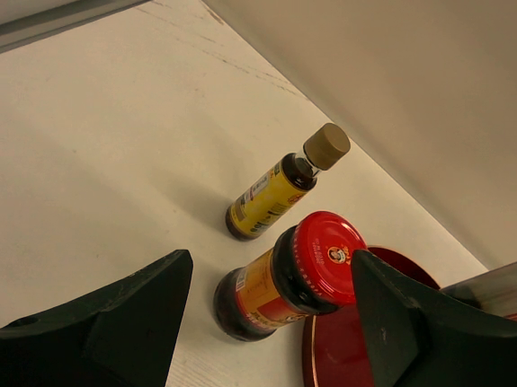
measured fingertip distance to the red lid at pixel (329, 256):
8.5 cm.
